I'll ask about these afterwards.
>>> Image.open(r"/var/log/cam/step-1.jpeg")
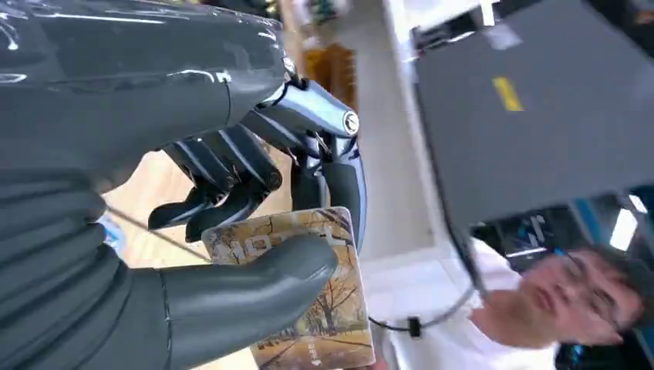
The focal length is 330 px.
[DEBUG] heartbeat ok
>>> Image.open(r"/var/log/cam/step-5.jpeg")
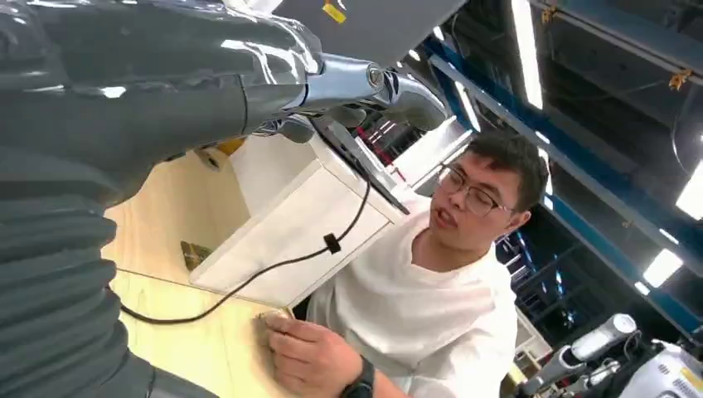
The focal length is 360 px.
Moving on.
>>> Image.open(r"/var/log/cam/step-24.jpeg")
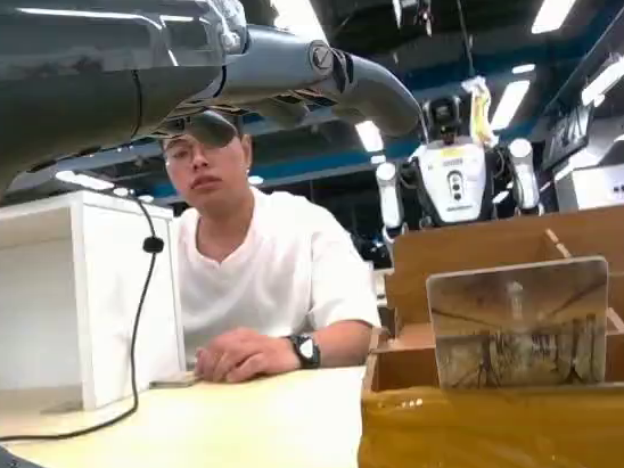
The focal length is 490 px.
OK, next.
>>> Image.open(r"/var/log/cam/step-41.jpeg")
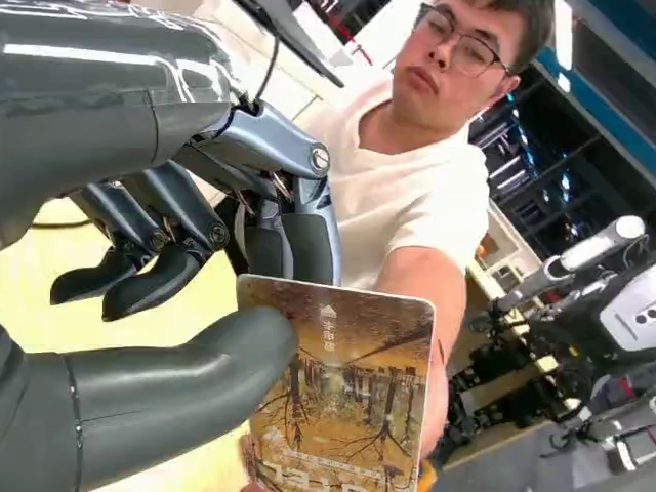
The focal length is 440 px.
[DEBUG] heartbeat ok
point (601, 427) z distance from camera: 1.858 m
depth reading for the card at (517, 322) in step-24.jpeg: 0.155 m
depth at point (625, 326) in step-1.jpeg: 0.472 m
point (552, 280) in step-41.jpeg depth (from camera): 1.933 m
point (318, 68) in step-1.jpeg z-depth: 0.735 m
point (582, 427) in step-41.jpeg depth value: 1.922 m
